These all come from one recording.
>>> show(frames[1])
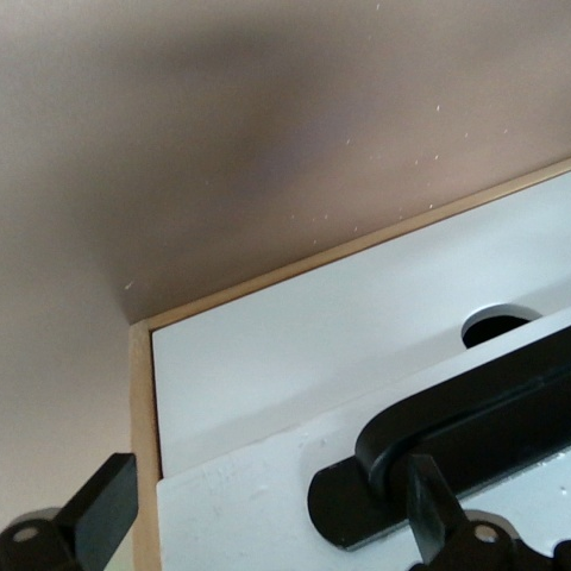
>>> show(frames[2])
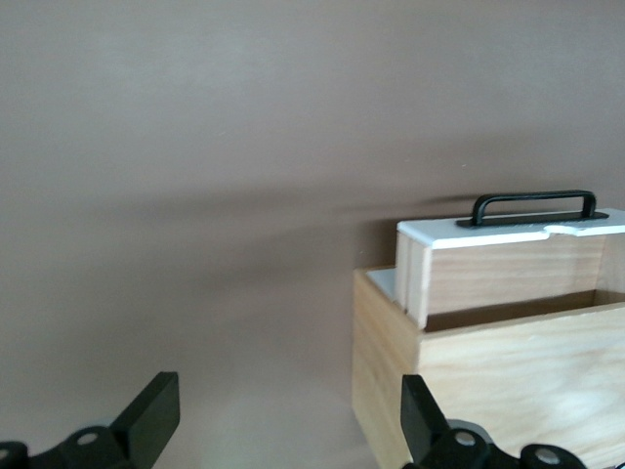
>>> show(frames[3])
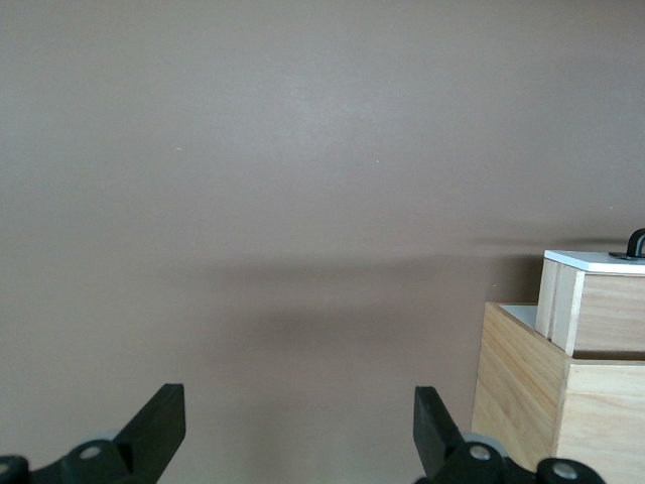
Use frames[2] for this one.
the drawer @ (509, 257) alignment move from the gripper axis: 26 cm right; 1 cm up.
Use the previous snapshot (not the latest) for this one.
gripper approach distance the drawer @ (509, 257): 32 cm.
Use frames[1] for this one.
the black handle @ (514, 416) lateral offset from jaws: 9 cm right.
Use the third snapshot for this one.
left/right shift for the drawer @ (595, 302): 31 cm right.
